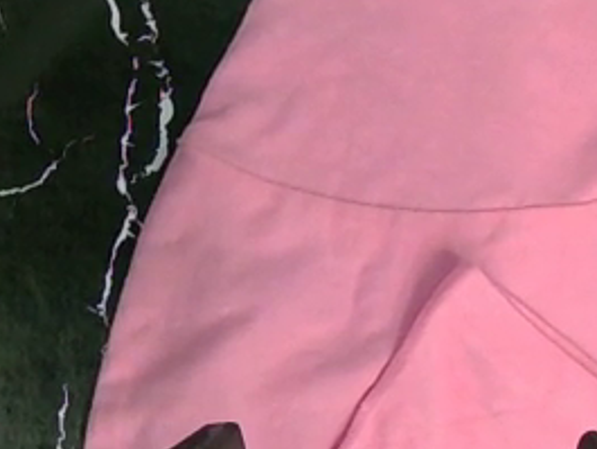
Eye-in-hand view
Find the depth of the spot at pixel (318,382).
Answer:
About 30.1 cm.
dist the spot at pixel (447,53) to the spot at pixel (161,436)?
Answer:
About 16.5 cm.
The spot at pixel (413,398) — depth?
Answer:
About 30.8 cm.
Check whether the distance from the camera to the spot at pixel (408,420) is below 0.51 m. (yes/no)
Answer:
Yes.
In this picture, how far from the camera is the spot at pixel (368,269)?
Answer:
About 30.8 cm.
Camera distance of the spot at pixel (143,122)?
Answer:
About 29.2 cm.
